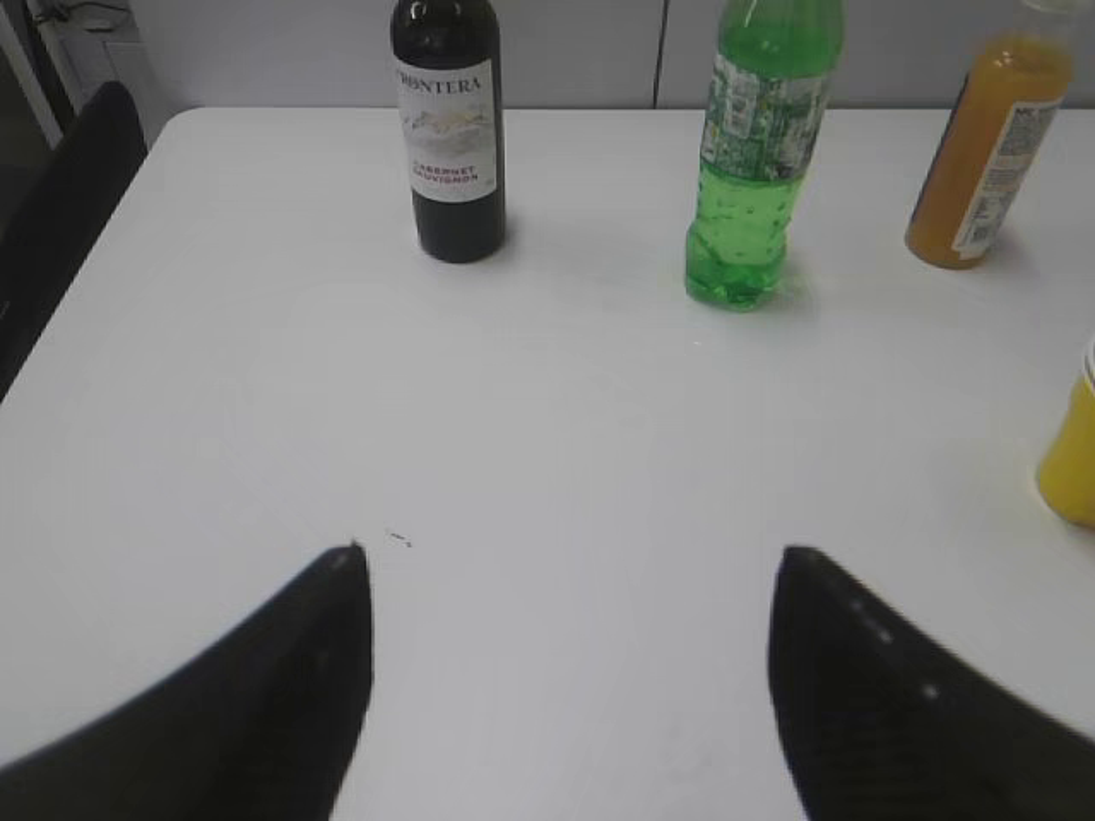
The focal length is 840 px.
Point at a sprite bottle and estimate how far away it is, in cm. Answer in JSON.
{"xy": [781, 47], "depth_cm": 40.3}
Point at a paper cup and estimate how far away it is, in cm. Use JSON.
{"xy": [1066, 474], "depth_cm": 41.6}
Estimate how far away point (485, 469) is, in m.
0.440
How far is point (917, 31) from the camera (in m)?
0.676
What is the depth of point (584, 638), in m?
0.375
